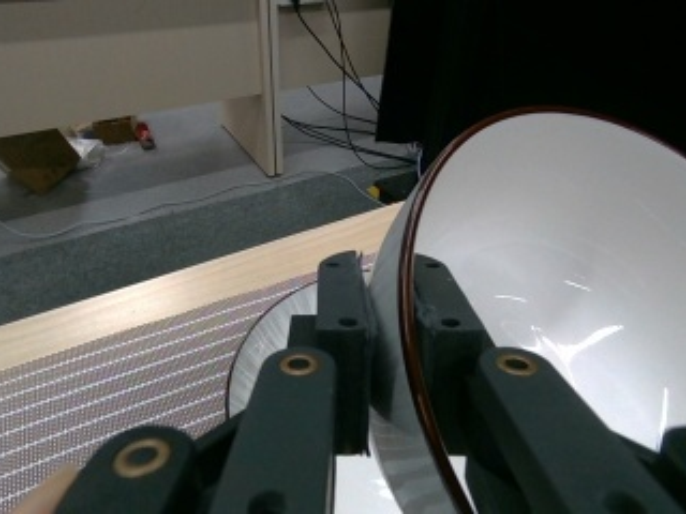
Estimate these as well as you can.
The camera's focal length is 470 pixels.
Measured from the camera, the closer of the spot at pixel x=254, y=292 and the bowl at pixel x=597, y=290 is the bowl at pixel x=597, y=290.
Measured from the camera, the closer of the spot at pixel x=532, y=146 and the spot at pixel x=209, y=380 is the spot at pixel x=532, y=146.
Measured from the camera, the closer of the spot at pixel x=438, y=234 and the spot at pixel x=142, y=200 is the spot at pixel x=438, y=234.
Measured from the camera, the closer of the spot at pixel x=356, y=39 and the spot at pixel x=614, y=290 is the spot at pixel x=614, y=290.
The distance from the bowl at pixel x=597, y=290 to the spot at pixel x=254, y=292 is 238 mm.
